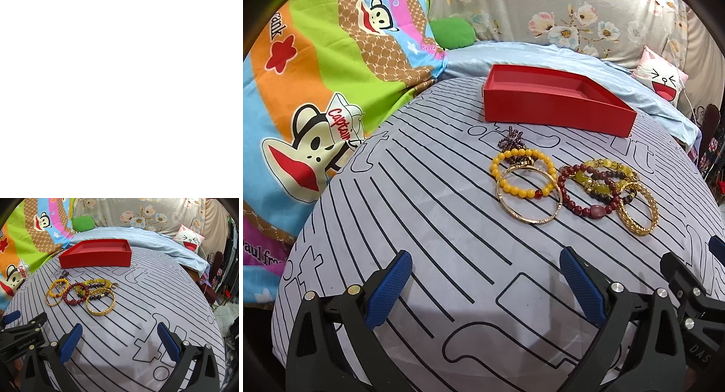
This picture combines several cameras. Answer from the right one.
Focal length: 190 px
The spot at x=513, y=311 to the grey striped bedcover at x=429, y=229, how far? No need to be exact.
Around 89 mm
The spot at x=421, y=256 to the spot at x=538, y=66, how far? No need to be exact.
Around 594 mm
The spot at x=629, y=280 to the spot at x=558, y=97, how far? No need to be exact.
Around 226 mm
